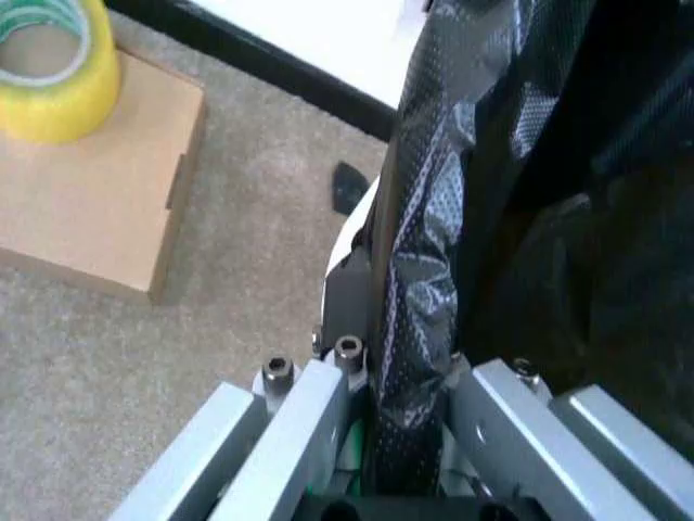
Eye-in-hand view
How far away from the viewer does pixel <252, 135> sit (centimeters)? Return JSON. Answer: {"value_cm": 47.6}
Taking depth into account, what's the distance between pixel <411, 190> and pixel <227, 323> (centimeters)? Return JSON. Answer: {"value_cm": 36.8}
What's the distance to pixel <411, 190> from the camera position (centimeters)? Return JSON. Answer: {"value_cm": 8.0}
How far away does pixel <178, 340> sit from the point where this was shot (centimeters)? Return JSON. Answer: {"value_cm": 38.3}
